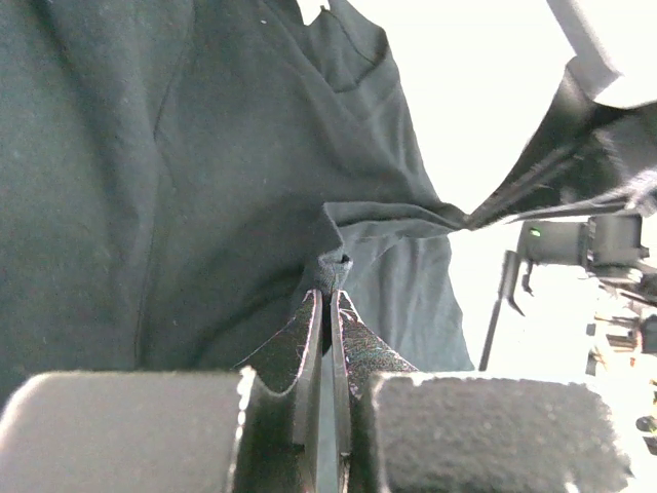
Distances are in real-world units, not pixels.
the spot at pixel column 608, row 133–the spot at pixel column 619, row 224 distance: 38.4 cm
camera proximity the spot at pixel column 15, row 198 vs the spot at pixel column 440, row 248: The spot at pixel column 15, row 198
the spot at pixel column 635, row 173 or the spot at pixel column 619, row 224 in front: The spot at pixel column 635, row 173
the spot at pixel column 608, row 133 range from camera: 14.5 cm
